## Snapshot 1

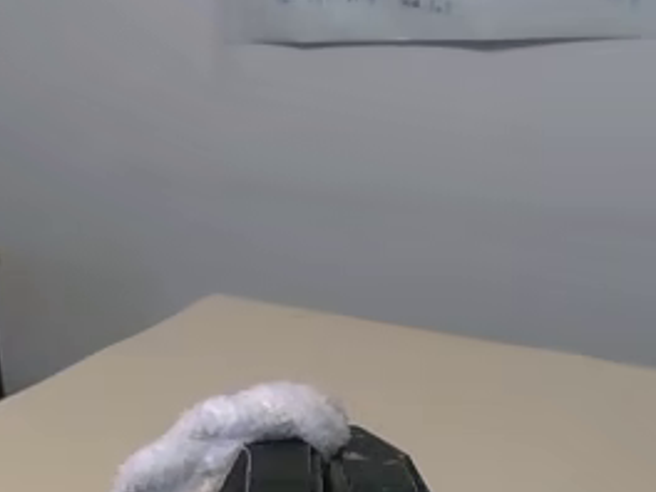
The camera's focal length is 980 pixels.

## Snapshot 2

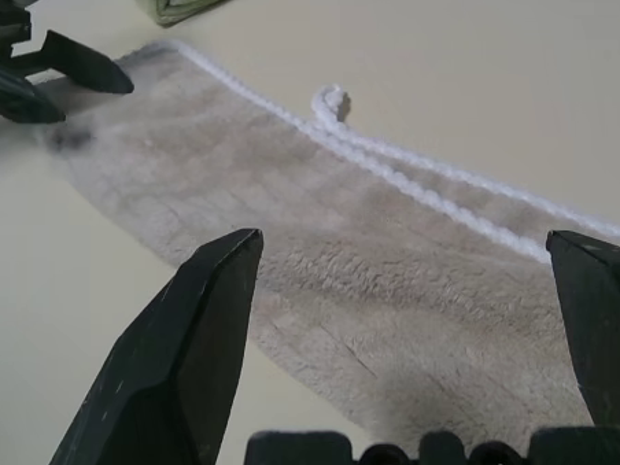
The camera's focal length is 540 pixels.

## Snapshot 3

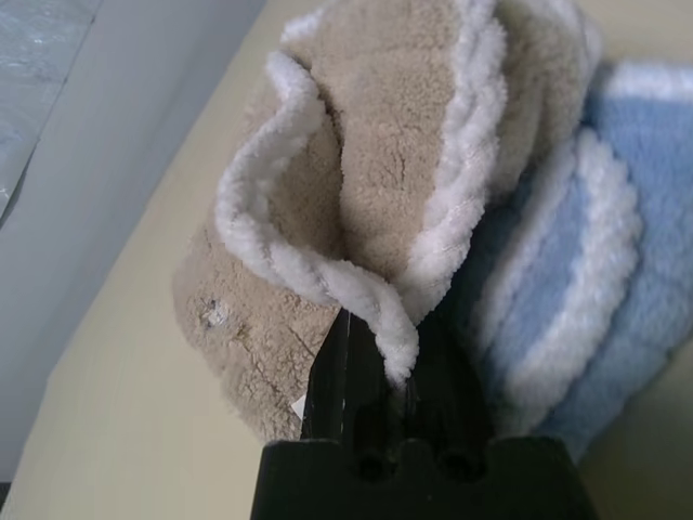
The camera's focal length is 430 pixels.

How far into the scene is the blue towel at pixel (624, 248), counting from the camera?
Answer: approx. 11 centimetres
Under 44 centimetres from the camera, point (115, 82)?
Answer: no
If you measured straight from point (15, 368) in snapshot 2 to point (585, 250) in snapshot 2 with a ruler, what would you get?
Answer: approx. 26 centimetres
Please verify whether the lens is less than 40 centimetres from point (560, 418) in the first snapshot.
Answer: no
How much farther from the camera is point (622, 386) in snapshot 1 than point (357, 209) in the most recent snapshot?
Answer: 80 centimetres
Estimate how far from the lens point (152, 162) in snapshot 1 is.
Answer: approx. 158 centimetres
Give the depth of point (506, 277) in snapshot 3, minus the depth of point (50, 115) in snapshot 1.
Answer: -154 centimetres
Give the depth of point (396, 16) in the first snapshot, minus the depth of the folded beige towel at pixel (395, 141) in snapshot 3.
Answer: 121 centimetres
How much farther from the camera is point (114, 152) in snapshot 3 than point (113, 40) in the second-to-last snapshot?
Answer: 22 centimetres
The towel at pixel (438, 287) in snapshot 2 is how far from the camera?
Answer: approx. 22 centimetres
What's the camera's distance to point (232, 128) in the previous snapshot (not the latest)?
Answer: approx. 34 centimetres
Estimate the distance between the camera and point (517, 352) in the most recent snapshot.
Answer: approx. 11 centimetres
